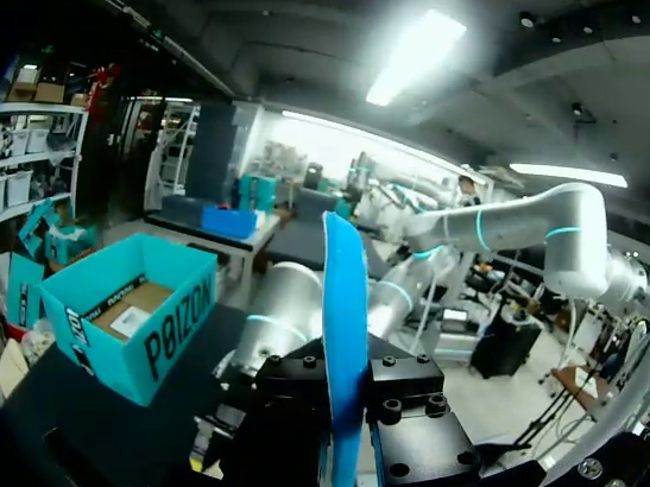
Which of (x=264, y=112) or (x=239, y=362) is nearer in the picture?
(x=239, y=362)

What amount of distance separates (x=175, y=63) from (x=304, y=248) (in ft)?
16.450

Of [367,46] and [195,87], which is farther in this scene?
[195,87]

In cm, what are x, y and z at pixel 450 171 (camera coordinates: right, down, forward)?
(294.1, -171.9, 523.6)

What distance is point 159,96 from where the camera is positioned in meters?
3.467

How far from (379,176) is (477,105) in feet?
10.776

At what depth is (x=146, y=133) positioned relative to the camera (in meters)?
3.349

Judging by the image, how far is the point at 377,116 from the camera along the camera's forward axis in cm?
511.1

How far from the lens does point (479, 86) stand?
223.8 centimetres

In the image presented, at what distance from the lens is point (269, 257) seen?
4.340 ft

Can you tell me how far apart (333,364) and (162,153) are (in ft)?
16.753

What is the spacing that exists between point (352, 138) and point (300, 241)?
4346mm

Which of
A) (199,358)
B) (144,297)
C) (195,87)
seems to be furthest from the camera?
(195,87)

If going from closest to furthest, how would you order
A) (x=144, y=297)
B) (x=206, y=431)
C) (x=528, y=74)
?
(x=206, y=431) → (x=144, y=297) → (x=528, y=74)

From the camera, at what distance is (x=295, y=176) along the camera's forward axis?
5503 millimetres

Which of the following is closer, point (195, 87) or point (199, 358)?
point (199, 358)

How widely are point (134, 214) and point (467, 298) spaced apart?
17.462ft

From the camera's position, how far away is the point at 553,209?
0.284 meters

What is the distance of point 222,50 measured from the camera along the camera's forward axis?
11.183ft

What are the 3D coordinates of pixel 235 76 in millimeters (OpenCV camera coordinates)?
(-1962, -3494, 4210)

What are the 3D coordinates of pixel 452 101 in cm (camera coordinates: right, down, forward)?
(189.3, -220.2, 304.4)

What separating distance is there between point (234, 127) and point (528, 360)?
12.131 ft

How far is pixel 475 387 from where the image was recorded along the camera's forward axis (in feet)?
4.947
